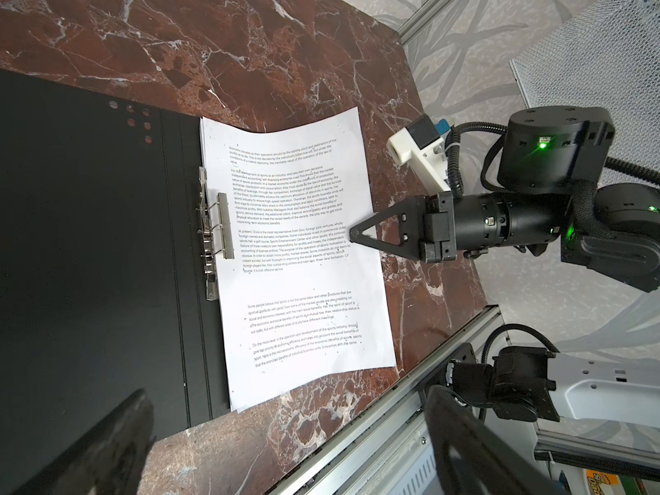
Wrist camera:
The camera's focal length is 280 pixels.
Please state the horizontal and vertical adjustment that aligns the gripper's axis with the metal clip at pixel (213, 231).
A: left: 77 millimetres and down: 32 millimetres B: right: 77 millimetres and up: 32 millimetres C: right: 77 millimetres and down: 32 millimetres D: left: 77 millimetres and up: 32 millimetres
A
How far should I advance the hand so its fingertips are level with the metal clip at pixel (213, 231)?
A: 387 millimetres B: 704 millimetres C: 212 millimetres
C
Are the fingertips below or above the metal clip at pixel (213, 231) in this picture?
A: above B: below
B
